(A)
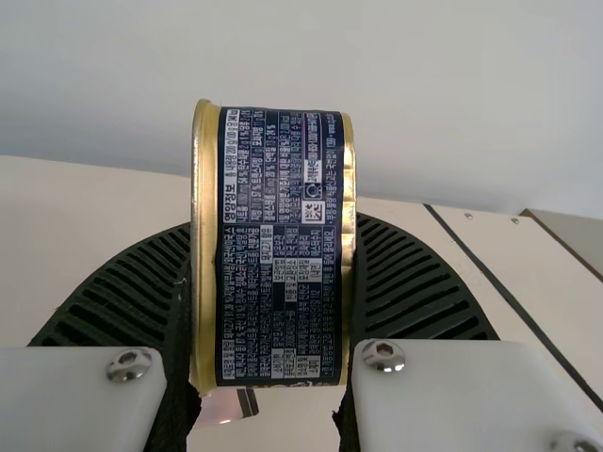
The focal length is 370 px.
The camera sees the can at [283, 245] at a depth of 10.4 cm.
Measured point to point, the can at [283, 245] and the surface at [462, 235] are 51.3 cm apart.
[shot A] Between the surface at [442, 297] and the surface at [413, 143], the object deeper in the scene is the surface at [413, 143].
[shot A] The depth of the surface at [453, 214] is 60.3 cm.
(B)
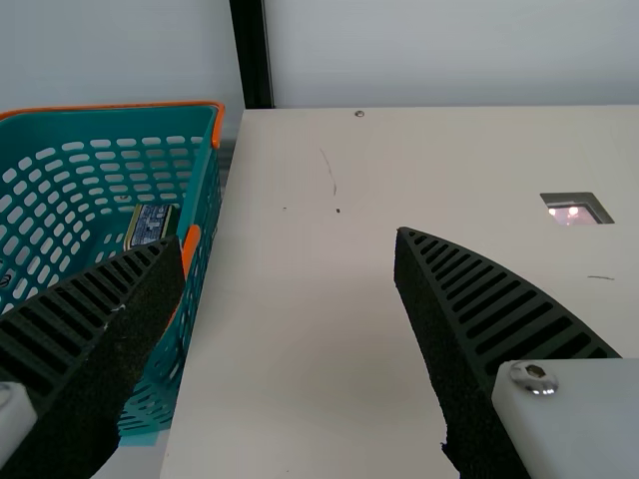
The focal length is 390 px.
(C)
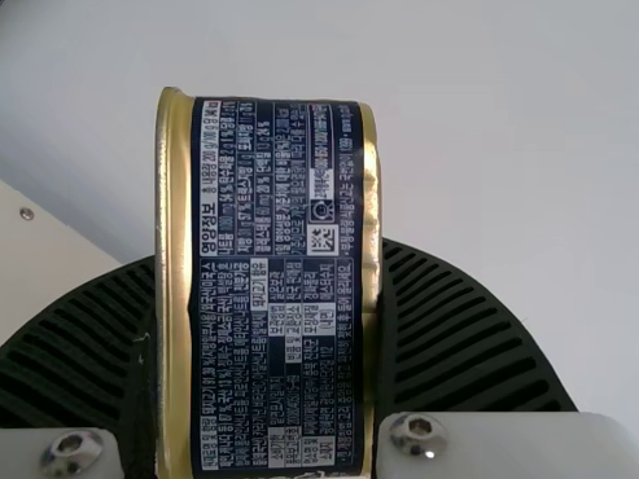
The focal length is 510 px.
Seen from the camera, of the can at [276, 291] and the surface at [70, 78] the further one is the surface at [70, 78].
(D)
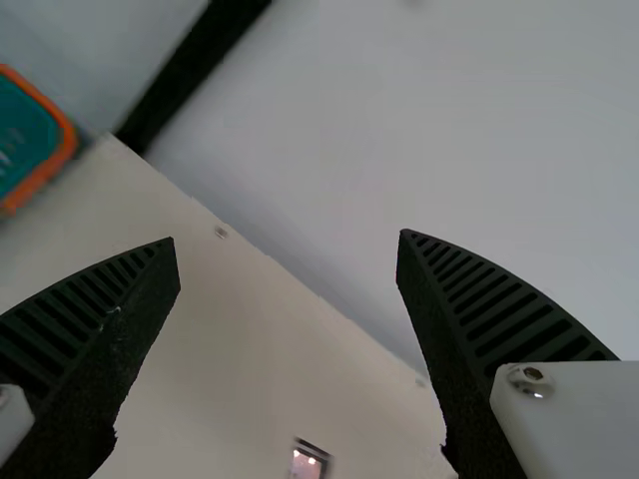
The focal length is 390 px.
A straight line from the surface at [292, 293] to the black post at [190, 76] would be 33.1 cm long.
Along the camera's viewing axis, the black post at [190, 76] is 45.9 cm out.
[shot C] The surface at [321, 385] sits 10.6 cm from the camera.
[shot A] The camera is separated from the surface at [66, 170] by 35.4 cm.
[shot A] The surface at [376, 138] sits 54.7 cm from the camera.
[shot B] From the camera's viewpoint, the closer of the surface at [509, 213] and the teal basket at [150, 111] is the surface at [509, 213].
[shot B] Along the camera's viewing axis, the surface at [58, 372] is 7.5 cm out.
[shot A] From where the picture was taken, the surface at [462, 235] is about 55.3 cm away.
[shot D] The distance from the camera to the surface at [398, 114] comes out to 46.5 cm.
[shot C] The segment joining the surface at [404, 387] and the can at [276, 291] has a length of 3.4 cm.
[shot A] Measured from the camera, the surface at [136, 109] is 40.5 cm away.
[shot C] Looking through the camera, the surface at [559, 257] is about 67.5 cm away.
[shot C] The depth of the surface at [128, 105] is 53.4 cm.
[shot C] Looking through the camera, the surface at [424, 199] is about 62.1 cm away.
